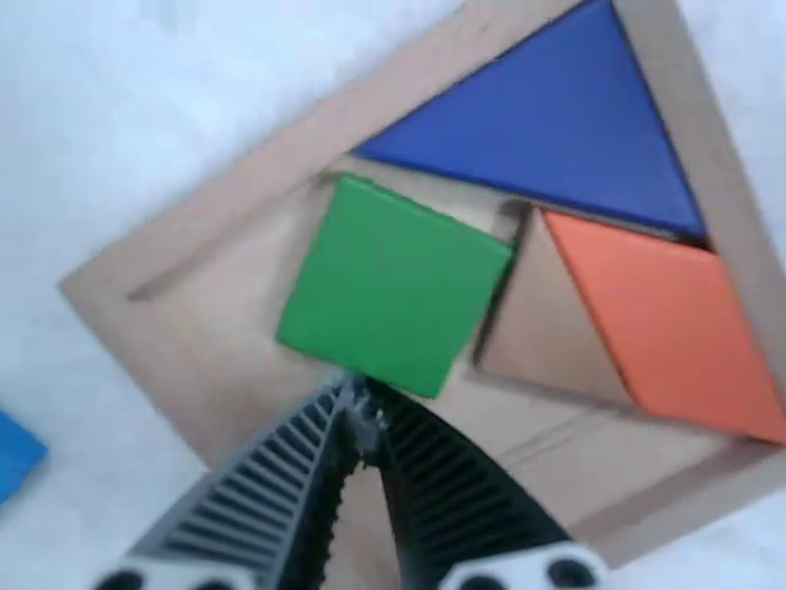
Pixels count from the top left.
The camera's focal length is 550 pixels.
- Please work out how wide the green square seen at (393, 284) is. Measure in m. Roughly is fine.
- Close to 0.04 m.
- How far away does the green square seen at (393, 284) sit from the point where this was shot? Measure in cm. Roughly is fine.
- About 11 cm from the camera.
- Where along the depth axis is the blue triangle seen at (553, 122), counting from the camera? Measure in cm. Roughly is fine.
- Around 10 cm.
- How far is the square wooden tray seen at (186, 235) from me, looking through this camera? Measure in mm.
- I'd estimate 109 mm.
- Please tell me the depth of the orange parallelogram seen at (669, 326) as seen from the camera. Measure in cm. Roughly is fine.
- It's roughly 11 cm from the lens.
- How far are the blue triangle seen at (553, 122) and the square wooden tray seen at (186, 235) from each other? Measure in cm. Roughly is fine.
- That's roughly 7 cm.
